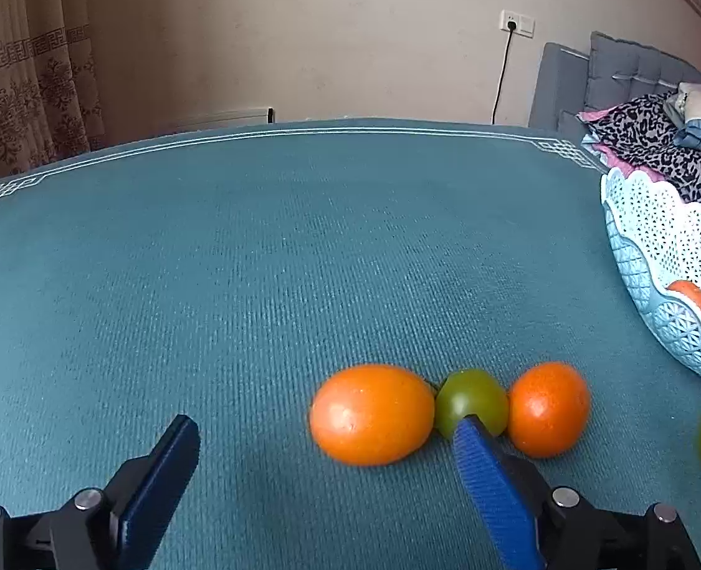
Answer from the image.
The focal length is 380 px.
(1) How much distance separates the camera from the small green tomato at (x=472, y=401)? I need it in meters.
Solution: 0.130 m
(2) How far are the small green tomato at (x=472, y=401) and the table at (x=204, y=285) from each other? I need it in meters.
Solution: 0.142 m
(3) Is the smaller orange at (x=549, y=408) nearer to the camera than the table at (x=204, y=285), or the other way round?
Solution: The smaller orange
(4) Can you estimate how far the smaller orange at (x=549, y=408) is from the surface at (x=204, y=141)? I need it in meters.
Solution: 0.351 m
(5) how far between the surface at (x=548, y=487) and the surface at (x=17, y=426)
I need it in meters.
Solution: 0.199 m
